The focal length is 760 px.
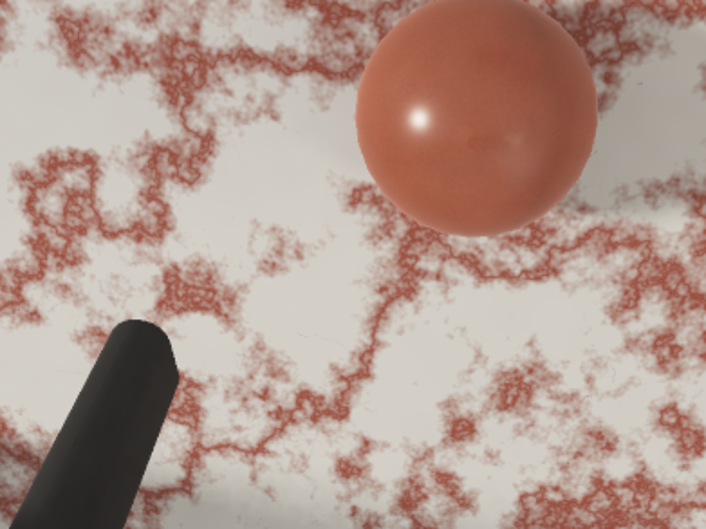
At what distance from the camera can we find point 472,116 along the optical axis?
0.177m

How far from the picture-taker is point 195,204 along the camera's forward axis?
10.56 inches

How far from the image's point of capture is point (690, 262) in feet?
0.815

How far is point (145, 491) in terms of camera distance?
1.041 ft

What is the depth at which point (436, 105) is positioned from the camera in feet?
0.589

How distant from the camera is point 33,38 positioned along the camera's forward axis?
25.6 centimetres

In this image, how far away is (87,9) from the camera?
9.83 inches

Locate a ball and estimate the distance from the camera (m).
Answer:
[477, 114], 0.177 m

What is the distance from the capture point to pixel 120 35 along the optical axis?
251 millimetres
